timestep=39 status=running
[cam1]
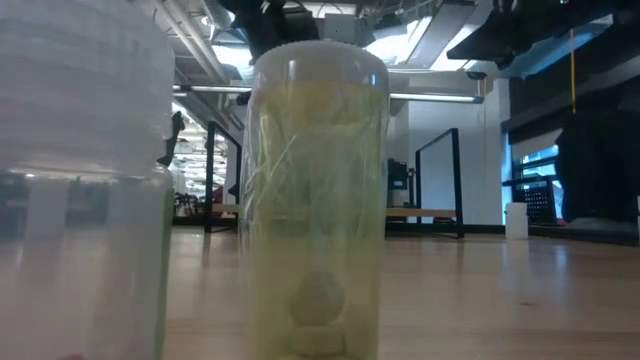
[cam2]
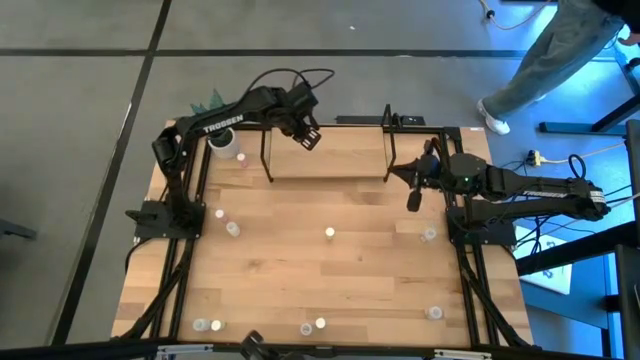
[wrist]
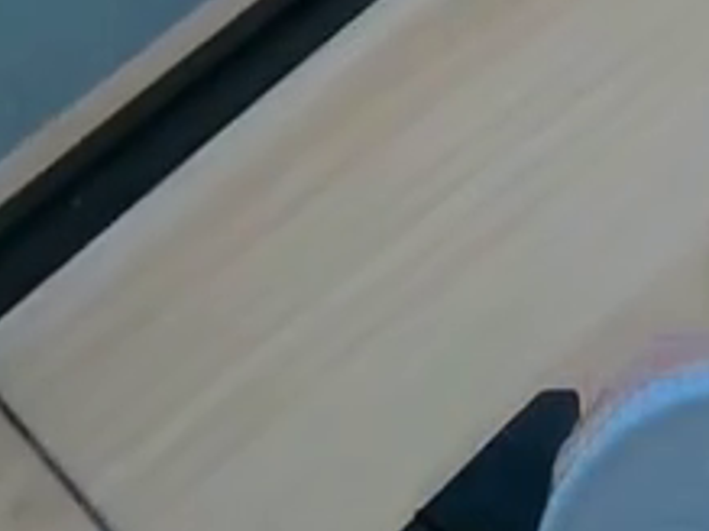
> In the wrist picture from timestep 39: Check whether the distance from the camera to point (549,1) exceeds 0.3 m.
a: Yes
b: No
b: No
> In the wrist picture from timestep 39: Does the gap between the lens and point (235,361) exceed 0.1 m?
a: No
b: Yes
b: Yes
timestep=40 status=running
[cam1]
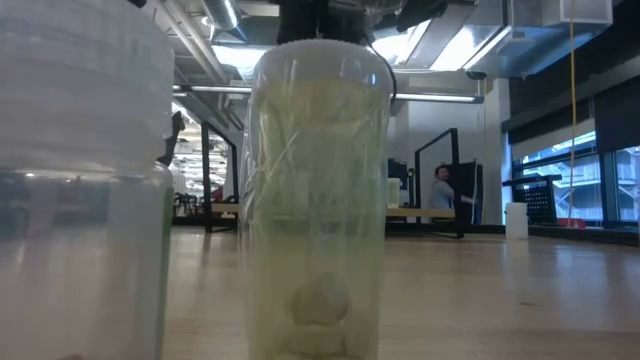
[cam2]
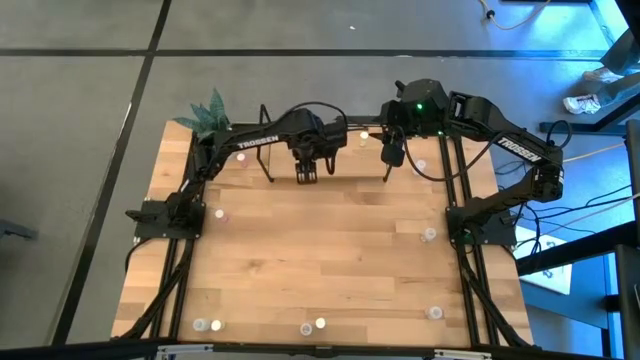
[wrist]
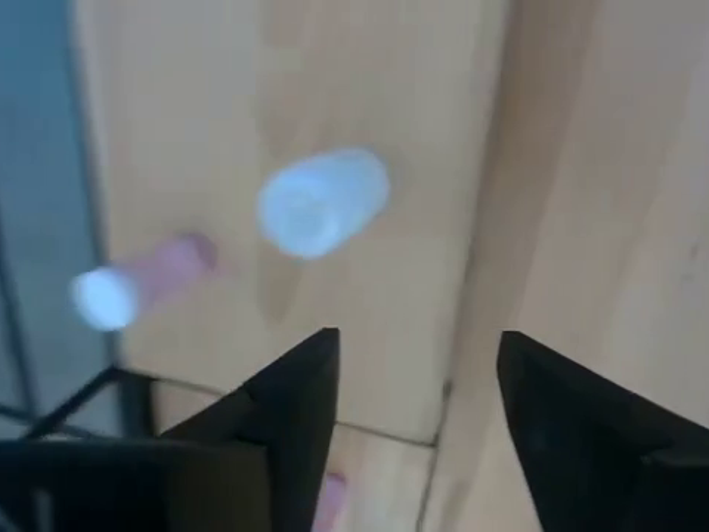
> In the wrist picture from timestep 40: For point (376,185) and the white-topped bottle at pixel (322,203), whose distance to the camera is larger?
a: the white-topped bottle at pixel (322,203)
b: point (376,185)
b: point (376,185)
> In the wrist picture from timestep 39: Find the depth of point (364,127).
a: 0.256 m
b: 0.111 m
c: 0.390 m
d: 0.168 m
a: 0.256 m
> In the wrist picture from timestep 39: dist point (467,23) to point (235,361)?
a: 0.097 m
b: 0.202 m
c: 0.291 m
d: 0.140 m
a: 0.097 m
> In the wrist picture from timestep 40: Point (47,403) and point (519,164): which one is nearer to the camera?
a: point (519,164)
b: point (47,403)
a: point (519,164)
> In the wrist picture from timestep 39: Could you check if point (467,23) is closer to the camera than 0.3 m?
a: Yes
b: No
a: Yes
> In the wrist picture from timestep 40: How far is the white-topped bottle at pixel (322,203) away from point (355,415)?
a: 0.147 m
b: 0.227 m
a: 0.147 m
